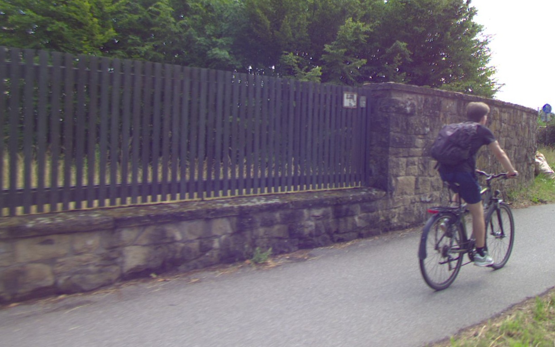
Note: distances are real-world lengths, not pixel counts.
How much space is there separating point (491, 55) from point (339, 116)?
617 inches

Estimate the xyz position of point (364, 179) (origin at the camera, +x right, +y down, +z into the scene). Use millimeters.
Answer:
(1197, 85, 6093)

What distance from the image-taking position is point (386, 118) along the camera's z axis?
599cm

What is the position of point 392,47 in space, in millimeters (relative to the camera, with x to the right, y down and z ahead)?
(4008, -4217, 15019)

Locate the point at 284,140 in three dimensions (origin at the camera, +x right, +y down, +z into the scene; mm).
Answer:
(96, -378, 5319)

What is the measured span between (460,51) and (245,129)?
47.3 feet

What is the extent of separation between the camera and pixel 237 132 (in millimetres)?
4956

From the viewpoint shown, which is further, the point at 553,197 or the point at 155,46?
the point at 155,46

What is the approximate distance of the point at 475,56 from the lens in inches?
648

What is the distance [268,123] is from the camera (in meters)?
5.13

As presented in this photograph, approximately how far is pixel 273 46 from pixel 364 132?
34.6 ft

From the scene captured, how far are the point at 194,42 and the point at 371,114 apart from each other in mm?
11796

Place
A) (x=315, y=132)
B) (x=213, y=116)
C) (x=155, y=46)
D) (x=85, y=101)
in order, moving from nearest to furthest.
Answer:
(x=85, y=101) < (x=213, y=116) < (x=315, y=132) < (x=155, y=46)

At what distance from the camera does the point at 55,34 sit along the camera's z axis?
16.5 metres

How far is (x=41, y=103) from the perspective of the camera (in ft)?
12.4

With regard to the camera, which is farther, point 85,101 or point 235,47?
point 235,47

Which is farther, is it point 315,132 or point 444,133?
point 315,132

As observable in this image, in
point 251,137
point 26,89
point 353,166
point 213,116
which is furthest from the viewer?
point 353,166

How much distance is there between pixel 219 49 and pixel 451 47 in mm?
9938

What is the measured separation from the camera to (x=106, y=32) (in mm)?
15044

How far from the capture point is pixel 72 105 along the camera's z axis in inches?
155

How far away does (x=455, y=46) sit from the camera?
1609cm

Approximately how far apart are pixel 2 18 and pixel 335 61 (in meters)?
12.4
